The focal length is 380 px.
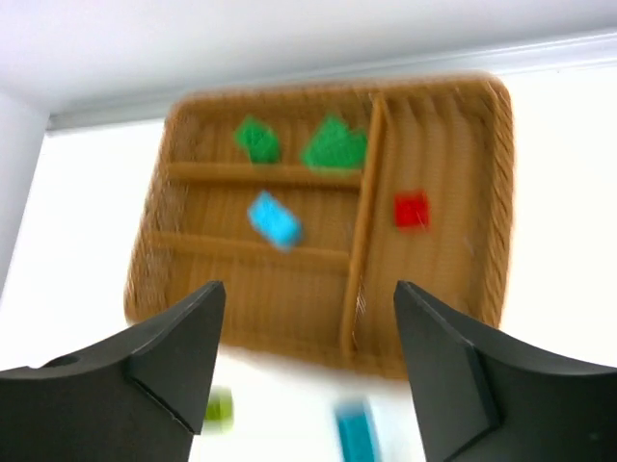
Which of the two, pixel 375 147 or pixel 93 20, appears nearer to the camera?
pixel 375 147

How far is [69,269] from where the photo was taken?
0.564 meters

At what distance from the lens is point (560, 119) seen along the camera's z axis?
1.249ft

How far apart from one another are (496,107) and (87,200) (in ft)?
1.901

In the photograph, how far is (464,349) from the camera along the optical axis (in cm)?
8.3

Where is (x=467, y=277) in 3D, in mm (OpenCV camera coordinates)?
(147, 41, 367)

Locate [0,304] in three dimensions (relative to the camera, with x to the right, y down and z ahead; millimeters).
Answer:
(-502, 110, 597)

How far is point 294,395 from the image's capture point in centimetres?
40.4

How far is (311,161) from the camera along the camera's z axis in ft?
1.442

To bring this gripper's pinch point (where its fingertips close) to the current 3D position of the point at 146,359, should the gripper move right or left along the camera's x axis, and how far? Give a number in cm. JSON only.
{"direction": "left", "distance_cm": 3.4}

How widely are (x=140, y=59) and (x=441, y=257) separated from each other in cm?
48.2

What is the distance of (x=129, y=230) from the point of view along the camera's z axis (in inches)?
21.29

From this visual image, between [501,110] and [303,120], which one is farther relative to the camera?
[303,120]

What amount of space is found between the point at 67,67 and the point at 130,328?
62.5cm

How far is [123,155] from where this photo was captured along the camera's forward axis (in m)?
0.583

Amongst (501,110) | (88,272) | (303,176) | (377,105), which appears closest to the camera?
(501,110)

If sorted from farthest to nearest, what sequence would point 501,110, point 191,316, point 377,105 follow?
point 377,105 > point 501,110 > point 191,316

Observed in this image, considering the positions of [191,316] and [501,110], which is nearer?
[191,316]

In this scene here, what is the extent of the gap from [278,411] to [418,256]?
0.223 meters

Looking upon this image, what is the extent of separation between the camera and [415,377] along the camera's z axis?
124 mm

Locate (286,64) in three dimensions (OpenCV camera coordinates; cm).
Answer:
(-3.9, -23.2, 50.9)

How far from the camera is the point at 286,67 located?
0.516 m

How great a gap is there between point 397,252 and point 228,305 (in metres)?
0.207

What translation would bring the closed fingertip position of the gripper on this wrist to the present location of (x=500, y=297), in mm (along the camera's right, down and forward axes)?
(154, 29, 158)

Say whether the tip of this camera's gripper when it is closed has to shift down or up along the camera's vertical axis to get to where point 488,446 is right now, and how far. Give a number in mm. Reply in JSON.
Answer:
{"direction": "down", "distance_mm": 20}

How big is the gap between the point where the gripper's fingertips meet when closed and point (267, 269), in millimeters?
301

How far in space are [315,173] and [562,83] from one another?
27.3 cm
